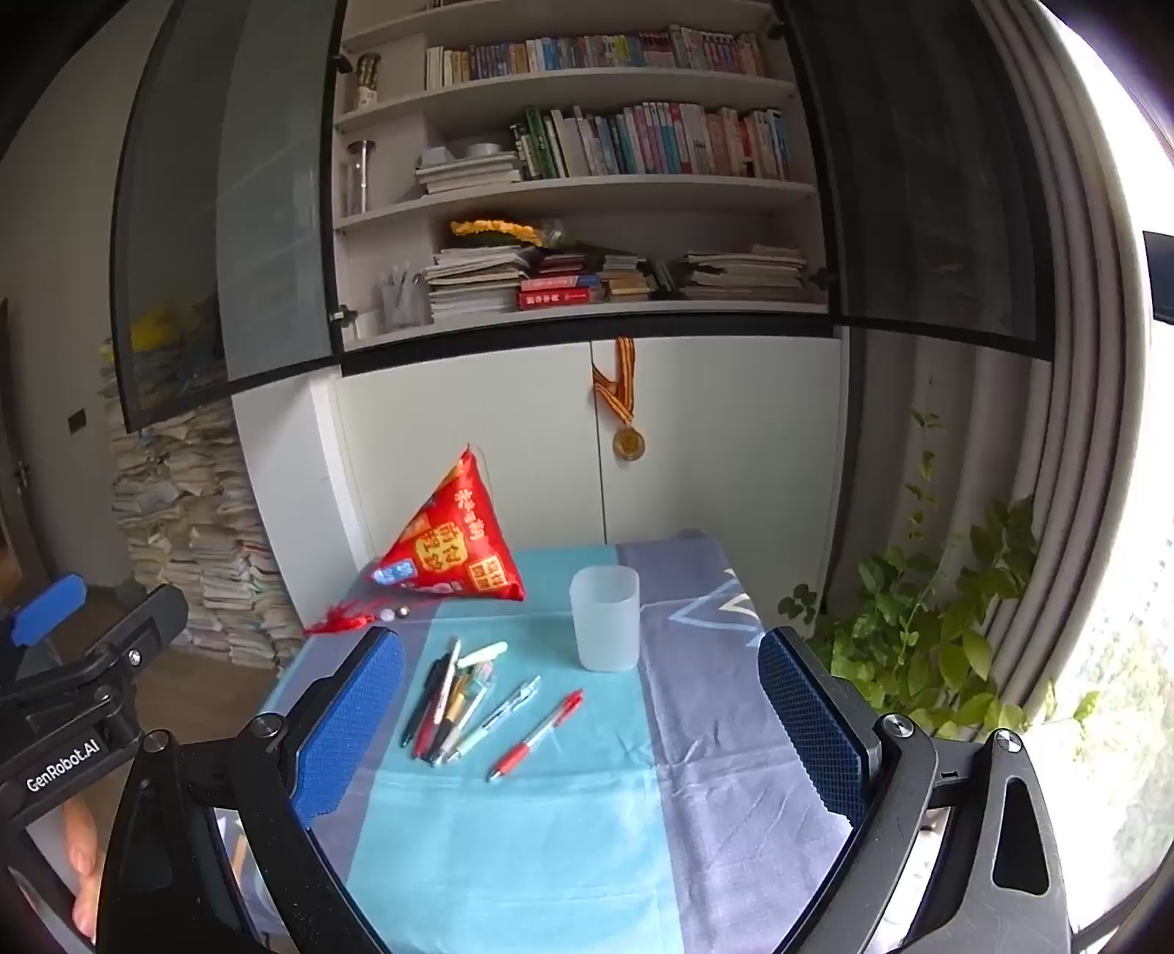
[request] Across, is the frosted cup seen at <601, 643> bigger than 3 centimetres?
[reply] Yes
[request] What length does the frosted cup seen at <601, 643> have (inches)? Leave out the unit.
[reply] 4.5
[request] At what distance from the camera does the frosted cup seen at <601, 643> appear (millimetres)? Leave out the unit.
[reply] 441
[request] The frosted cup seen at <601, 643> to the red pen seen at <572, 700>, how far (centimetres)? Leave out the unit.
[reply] 6.5
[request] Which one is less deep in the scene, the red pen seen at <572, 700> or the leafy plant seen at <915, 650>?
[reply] red pen
